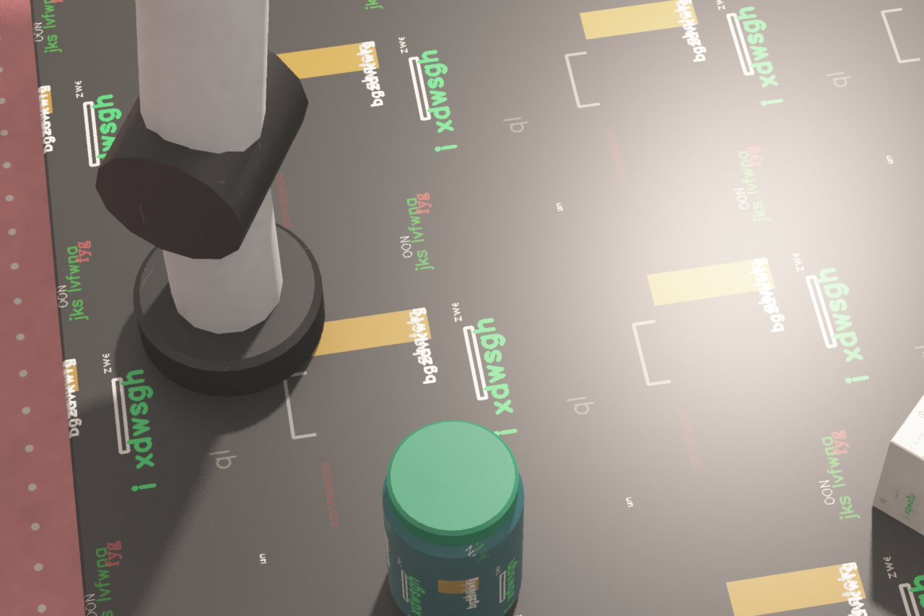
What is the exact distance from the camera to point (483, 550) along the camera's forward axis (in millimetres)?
1164

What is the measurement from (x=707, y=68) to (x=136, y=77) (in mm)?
352

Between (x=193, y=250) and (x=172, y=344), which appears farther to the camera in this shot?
(x=172, y=344)

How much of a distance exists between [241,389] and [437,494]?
0.641 ft

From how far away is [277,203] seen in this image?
4.583ft

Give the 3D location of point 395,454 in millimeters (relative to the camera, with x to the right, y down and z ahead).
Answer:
(-33, 73, 1172)

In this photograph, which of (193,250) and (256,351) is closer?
(193,250)

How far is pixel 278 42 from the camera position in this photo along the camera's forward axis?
4.804ft

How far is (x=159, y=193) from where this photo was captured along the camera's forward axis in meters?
1.180

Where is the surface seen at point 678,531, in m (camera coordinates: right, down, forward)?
(0.117, 0.121, 1.274)

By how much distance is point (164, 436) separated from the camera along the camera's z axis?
4.296 feet

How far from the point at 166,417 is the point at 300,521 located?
10.2 centimetres

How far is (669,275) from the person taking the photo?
1.366 m

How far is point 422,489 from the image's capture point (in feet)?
3.808

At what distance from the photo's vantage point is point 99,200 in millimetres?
1399

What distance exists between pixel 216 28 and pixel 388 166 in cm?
34.0
